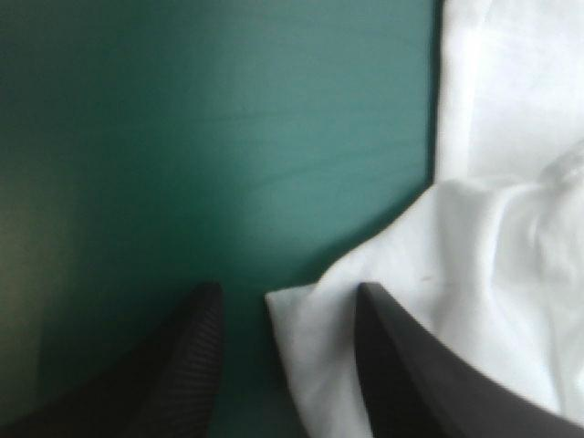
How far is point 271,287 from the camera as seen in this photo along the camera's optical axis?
0.127 metres

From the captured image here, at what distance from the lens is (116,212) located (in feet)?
0.391

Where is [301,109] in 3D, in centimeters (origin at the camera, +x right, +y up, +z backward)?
(0.4, 2.5, -12.9)

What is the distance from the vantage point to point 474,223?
132 mm

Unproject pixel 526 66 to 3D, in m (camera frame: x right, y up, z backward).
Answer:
(0.073, 0.040, -0.140)

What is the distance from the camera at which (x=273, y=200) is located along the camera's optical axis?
0.418 feet

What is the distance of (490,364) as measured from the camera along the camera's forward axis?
13.6cm

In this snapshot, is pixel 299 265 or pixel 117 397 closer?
pixel 117 397

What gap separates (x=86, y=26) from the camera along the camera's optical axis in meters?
0.118

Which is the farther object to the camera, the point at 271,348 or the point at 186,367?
the point at 271,348

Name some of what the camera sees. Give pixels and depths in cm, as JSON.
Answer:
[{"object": "T-shirt", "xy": [474, 274], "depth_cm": 13.4}]

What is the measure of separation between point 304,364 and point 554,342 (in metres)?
0.080

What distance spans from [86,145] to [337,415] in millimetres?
100

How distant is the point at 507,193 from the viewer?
135 millimetres

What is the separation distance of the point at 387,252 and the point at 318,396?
4.5 centimetres

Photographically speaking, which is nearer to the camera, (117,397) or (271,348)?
(117,397)

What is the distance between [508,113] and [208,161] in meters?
0.092

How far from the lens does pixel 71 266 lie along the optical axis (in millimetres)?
117
